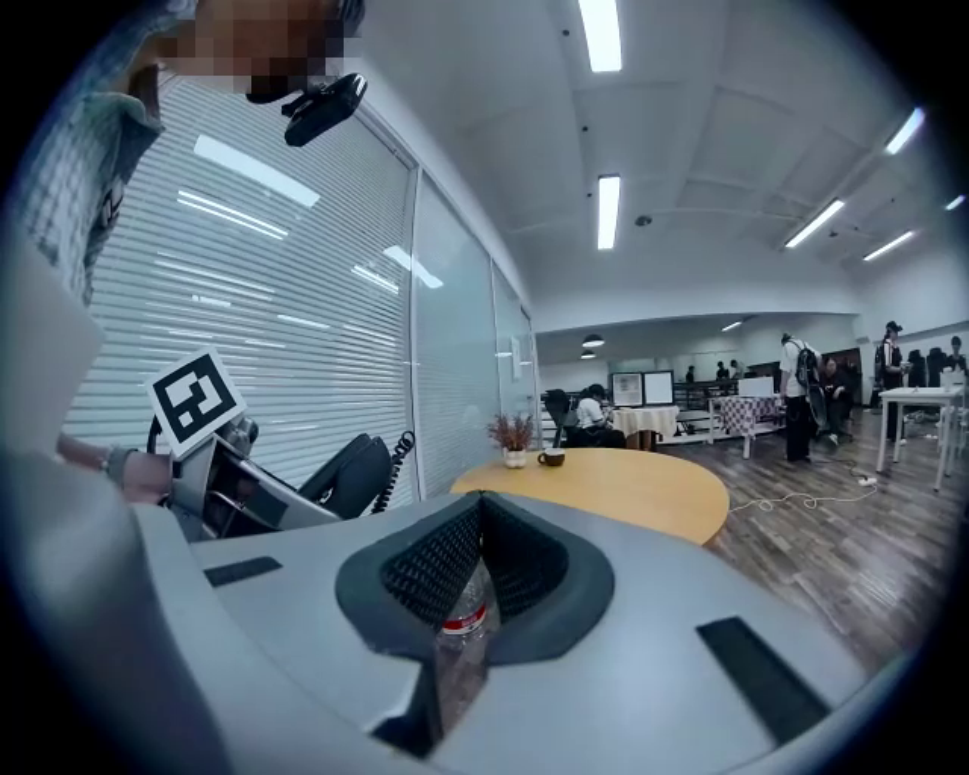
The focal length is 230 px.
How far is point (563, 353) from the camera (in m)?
5.423
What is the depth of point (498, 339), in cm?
204.1
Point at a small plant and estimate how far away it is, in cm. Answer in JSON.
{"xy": [509, 432], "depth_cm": 100.8}
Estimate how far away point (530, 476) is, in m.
0.907
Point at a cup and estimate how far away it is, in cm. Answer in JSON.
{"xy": [553, 456], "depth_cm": 98.5}
